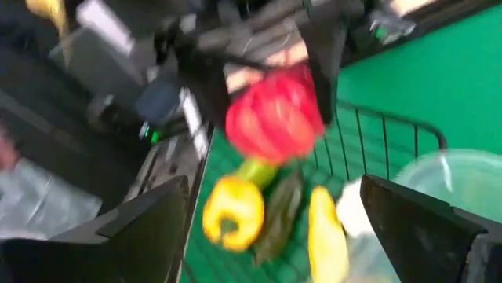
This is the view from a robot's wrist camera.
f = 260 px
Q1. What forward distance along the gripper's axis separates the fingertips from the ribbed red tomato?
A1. 6.9 centimetres.

